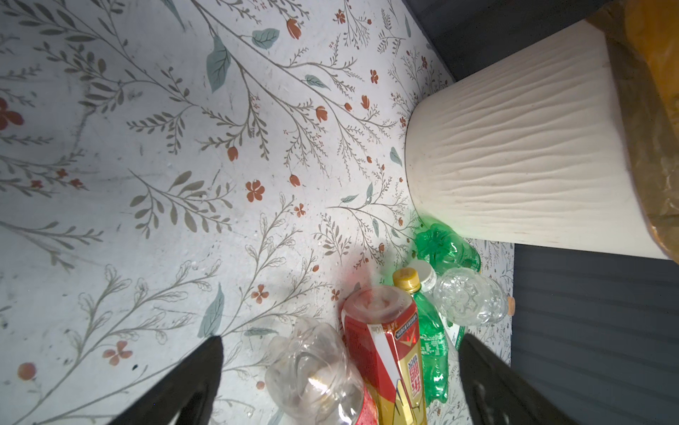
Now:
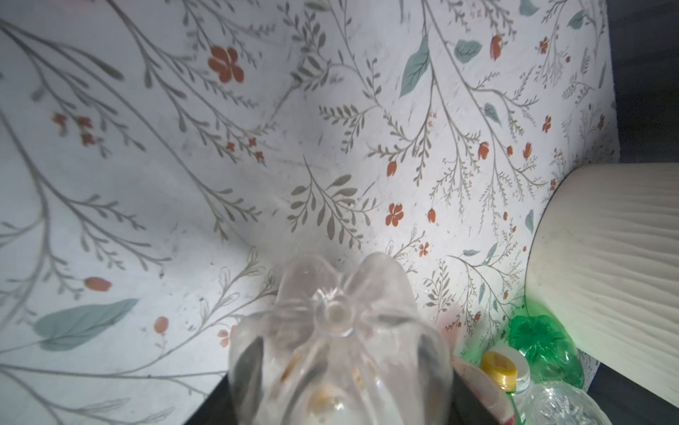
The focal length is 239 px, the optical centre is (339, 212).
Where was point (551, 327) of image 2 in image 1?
[439, 230]
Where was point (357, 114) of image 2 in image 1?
[173, 118]
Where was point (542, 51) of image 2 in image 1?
[341, 21]
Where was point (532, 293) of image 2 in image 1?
[421, 212]
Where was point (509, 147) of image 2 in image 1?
[346, 104]
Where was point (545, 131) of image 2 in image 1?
[375, 82]
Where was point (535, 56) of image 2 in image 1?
[337, 26]
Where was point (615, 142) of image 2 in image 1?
[445, 74]
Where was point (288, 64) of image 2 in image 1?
[71, 95]
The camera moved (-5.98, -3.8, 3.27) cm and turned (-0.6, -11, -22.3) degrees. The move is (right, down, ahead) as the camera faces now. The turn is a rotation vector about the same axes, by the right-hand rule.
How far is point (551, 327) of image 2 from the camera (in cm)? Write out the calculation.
Same point in image 1: (439, 230)
Lens distortion: small, but non-square pixels can throw off triangulation
Estimated depth ≈ 26.8 cm
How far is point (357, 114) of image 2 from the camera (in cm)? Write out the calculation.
Same point in image 1: (173, 118)
Lens distortion: small
Without the rotation = (173, 118) rotated by (0.6, 11, 22.3) degrees = (275, 81)
Parallax in x = 275 − 357 = -82 px
Pixels from centre = 275 − 339 = -64 px
Depth = (focal length × move right − pixels from centre × move ahead) ÷ parallax = (239 × (-5.98) − (-64) × 3.27) ÷ (-82) = (-1429.22 − (-209.28)) ÷ (-82) = -1219.94 ÷ (-82) = 14.9 cm
